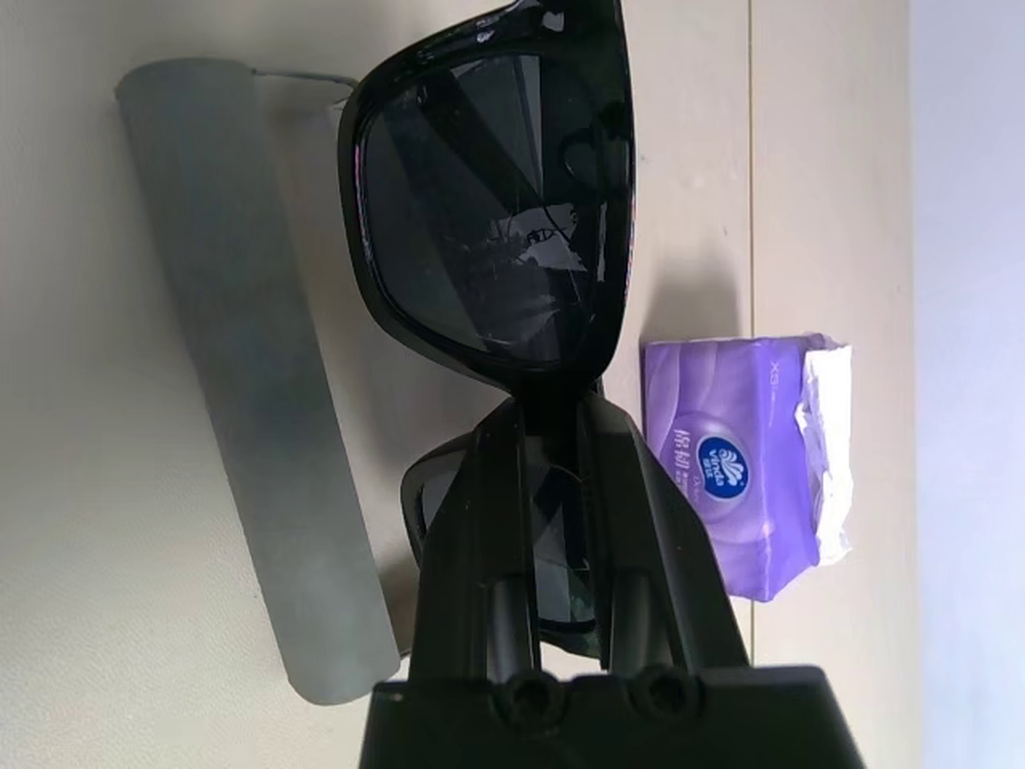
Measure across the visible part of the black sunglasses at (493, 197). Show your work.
Actual size ~ 5.2 cm
Edge pixels: (341, 197), (631, 197)
Size in the image = 631 - 341 = 290 px
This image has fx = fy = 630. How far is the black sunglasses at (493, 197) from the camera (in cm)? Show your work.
Distance from the camera = focal length * actual size / size in the image = 630 * 5.2 / 290 = 11.3 cm
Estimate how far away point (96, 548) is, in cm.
14.4
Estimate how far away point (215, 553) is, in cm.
16.4
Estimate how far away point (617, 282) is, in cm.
10.7
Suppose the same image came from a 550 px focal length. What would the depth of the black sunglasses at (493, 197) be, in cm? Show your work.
Distance from the camera = focal length * actual size / size in the image = 550 * 5.2 / 290 = 9.9 cm
